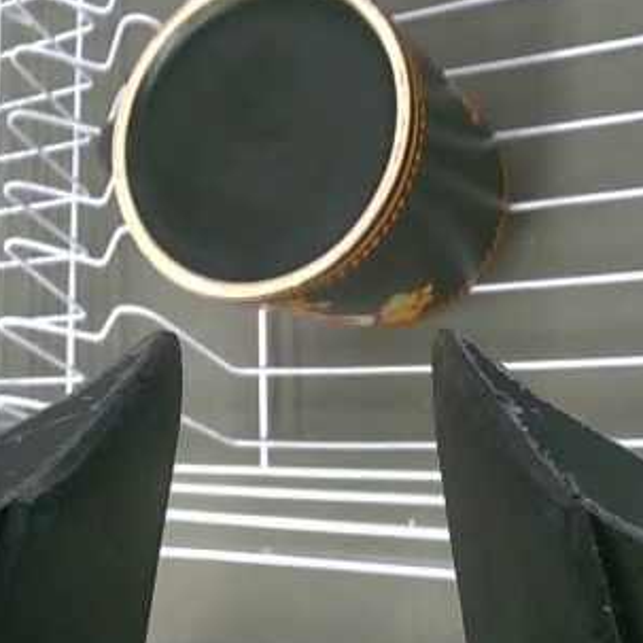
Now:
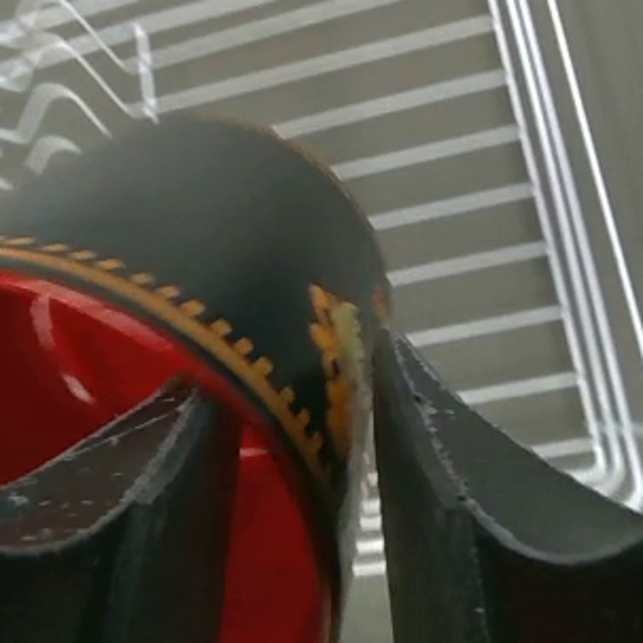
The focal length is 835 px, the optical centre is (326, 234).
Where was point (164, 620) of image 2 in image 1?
on the gripper
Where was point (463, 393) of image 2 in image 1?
[595, 354]
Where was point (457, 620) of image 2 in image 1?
on the gripper
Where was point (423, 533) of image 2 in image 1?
on the gripper
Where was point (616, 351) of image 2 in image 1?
out of view
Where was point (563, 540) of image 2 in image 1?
on the gripper
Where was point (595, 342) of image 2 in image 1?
out of view
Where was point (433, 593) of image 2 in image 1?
on the gripper
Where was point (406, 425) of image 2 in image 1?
on the gripper
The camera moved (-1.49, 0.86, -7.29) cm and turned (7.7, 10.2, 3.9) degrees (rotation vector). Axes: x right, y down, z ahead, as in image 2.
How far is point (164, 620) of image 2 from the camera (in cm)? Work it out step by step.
In image 1: it moves with the camera, so can't triangulate
Estimated depth: about 7.5 cm
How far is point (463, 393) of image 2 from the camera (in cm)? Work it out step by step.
In image 1: (595, 354)
Lens distortion: small
Corrected for the turn = (595, 354) rotated by (-7.7, -10.2, -3.9) degrees = (454, 451)
Shift in y = 451 - 393 = 58 px
Pixels from centre = 451 - 234 = 217 px
Depth = (focal length * move down - pixels from centre * move ahead) / shift = (835 * 0.86 - 217 * (-7.29)) / 58 = (718.1 - (-1581.93)) / 58 = 2300.03 / 58 = 39.7 cm
